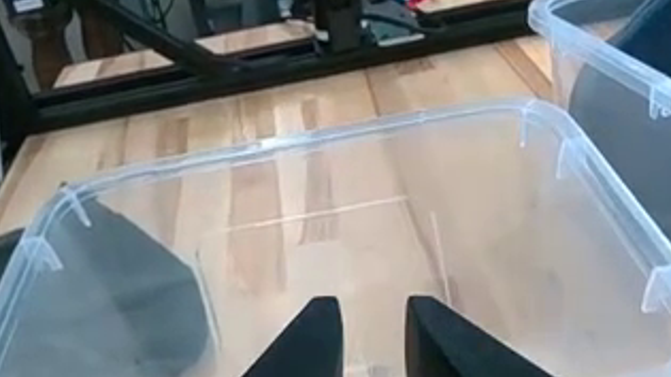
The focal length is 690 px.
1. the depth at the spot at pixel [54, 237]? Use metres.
About 0.320 m.
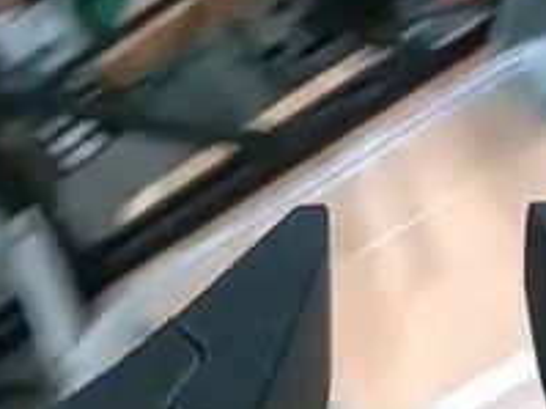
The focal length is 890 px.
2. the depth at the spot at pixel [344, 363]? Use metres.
About 0.550 m.
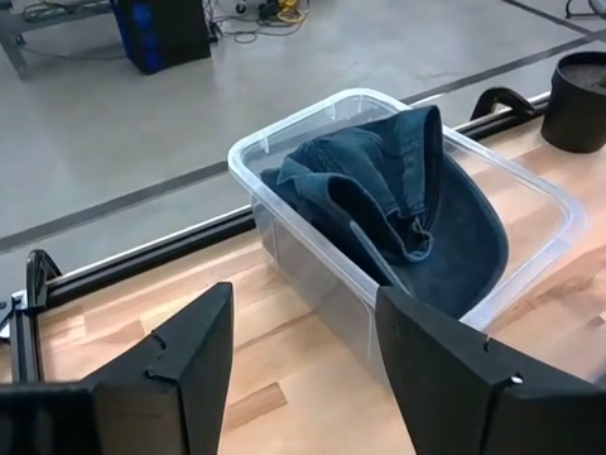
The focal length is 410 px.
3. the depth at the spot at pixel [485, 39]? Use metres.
About 2.807 m.
